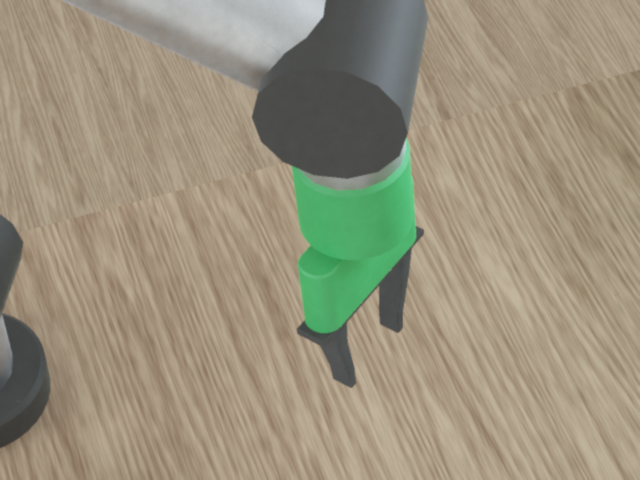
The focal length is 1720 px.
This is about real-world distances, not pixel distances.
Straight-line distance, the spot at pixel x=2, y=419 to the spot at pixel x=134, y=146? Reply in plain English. It comes to 126 cm.
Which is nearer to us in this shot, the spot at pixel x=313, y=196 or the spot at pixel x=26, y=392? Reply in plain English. The closer one is the spot at pixel x=313, y=196.
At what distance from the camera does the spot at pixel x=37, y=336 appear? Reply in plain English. 133 cm from the camera.
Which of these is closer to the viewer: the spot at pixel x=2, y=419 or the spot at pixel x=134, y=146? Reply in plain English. The spot at pixel x=2, y=419 is nearer.
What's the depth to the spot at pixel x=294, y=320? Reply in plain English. I'd say 138 cm.
